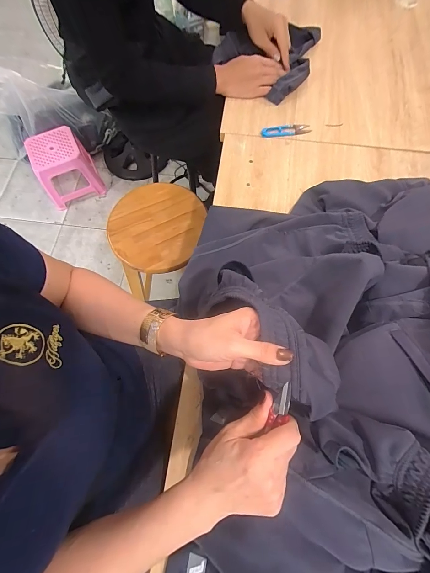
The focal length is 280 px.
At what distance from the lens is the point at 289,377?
269 mm

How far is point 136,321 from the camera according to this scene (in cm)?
32.0

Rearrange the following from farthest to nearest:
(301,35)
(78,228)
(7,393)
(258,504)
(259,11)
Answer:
(78,228) → (301,35) → (259,11) → (258,504) → (7,393)

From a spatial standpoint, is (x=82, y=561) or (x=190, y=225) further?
(x=190, y=225)

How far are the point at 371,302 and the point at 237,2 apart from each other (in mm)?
822

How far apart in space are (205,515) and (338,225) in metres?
0.502

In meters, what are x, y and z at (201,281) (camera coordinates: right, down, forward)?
(-0.026, -0.010, 0.533)

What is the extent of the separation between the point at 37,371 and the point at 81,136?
1.585 metres

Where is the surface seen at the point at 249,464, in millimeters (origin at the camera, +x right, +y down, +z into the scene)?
(31, 158, 251)

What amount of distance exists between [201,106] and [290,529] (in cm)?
85.5

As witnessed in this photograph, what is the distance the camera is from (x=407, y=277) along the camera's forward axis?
1.343 feet

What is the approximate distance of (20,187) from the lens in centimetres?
153.9

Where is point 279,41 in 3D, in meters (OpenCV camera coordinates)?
(0.160, -0.606, 0.698)

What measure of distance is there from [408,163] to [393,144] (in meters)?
0.063

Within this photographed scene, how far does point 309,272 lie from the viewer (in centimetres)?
47.7

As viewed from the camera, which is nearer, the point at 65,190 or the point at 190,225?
the point at 190,225

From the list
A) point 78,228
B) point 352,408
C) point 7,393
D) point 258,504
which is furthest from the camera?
point 78,228

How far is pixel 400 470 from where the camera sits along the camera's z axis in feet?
0.958

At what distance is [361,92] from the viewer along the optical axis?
72.4cm

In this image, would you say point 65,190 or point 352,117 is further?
point 65,190

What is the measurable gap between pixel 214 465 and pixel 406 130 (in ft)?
2.726

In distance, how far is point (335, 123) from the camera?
695 millimetres

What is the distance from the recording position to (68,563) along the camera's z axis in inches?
10.68
